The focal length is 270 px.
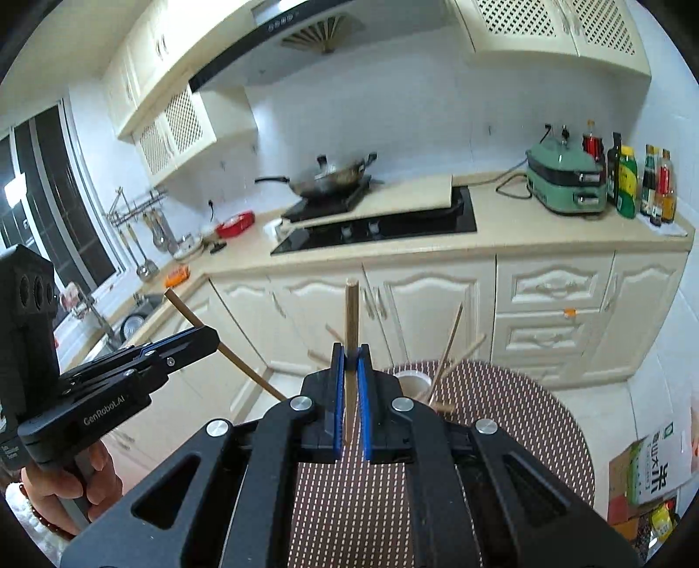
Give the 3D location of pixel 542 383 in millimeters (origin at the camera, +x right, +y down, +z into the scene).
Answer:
(825, 418, 869)

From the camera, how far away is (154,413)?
82.7 cm

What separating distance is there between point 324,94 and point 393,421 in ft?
4.321

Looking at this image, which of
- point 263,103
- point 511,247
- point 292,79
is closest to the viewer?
point 511,247

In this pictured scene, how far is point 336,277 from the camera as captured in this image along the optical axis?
89.3cm

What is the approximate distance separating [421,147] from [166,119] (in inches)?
51.38

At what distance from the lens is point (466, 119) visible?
88.8cm

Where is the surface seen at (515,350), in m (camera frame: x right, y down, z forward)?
(0.603, 0.237, 0.819)

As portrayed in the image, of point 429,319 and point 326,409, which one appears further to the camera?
point 429,319

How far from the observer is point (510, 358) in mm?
849

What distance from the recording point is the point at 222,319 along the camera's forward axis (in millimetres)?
1239

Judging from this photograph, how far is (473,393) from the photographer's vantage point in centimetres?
41.9

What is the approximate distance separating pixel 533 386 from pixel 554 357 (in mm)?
595

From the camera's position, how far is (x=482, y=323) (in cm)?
79.7

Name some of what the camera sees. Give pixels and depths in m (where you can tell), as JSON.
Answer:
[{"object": "sink", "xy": [136, 315], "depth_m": 0.973}, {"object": "white cup", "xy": [413, 381], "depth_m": 0.384}, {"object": "carton", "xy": [651, 468]}, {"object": "table", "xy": [516, 420], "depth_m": 0.342}]

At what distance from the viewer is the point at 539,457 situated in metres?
0.271

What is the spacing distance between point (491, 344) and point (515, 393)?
50.1 centimetres

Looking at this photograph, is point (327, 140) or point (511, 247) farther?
point (327, 140)
